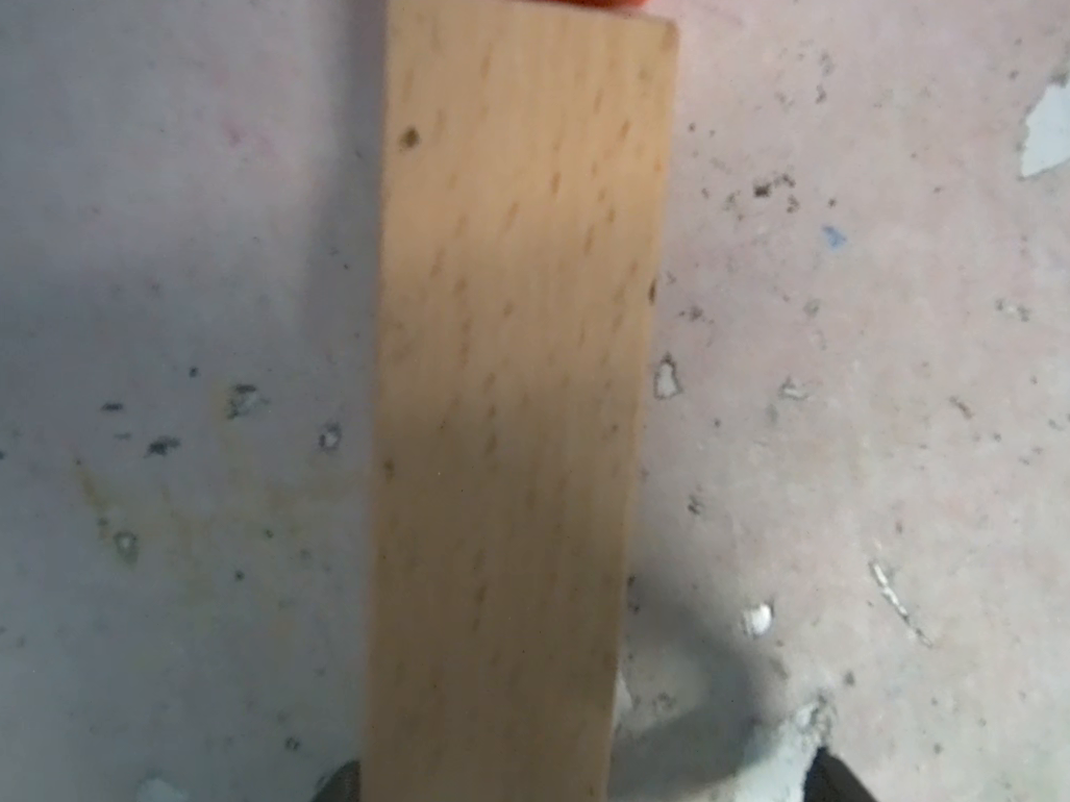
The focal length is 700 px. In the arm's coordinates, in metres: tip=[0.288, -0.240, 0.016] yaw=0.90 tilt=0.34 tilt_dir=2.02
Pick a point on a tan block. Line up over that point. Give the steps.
Tan block: at (509, 400)
Where the gripper would land: (590, 768)
Offset right in the image ≈ -0.011 m
Offset up in the image ≈ 0.050 m
Image right, in the arm's axes = (cos(yaw), sin(yaw)) = (cos(0.90), sin(0.90)) = (0.622, 0.783)
Image up, in the arm's axes = (-sin(yaw), cos(yaw)) = (-0.783, 0.622)
Move = offset right × image right + offset up × image up = -0.011 × (0.622, 0.783) + 0.050 × (-0.783, 0.622) = (-0.046, 0.022) m
New position = tip + move = (0.288, -0.240) + (-0.046, 0.022) = (0.242, -0.218) m
Distance to move = √((-0.046)² + 0.022²) = 0.051 m
Lined up before moving (within 0.02 m)? 0.051 ≥ 0.02, so no
